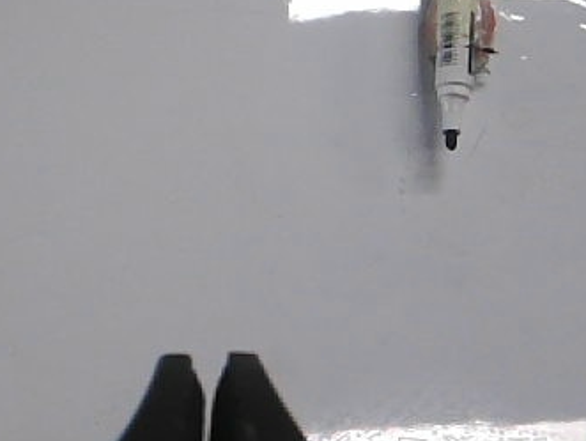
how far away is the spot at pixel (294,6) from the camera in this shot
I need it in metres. Close to 0.380 m.
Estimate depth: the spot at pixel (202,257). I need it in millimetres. The depth is 344 mm.
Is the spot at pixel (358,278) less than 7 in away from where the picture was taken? Nope
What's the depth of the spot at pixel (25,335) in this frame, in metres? I'd estimate 0.330 m.
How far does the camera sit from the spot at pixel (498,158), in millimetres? It's roughly 365 mm from the lens.
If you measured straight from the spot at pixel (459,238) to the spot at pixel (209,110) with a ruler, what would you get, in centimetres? Best guess: 11.3 cm.
